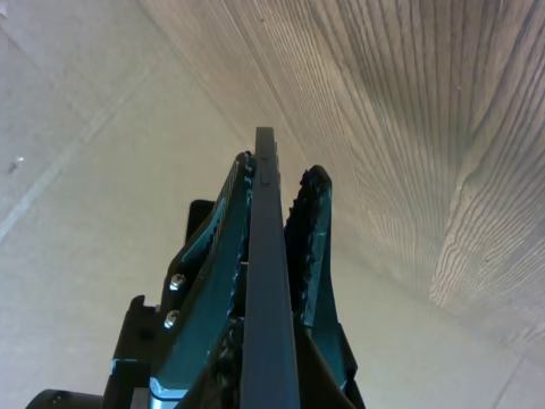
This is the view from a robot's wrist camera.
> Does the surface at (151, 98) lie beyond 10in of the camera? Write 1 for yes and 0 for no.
1
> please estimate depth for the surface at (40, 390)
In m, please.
Roughly 0.578m.
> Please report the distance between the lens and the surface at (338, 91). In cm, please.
It's 32.2cm away.
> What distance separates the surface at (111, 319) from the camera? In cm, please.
The camera is 62.6cm from the surface at (111, 319).
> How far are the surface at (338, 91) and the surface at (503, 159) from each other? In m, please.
Straight line: 0.141m.
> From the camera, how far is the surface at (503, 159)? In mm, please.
265mm, roughly.
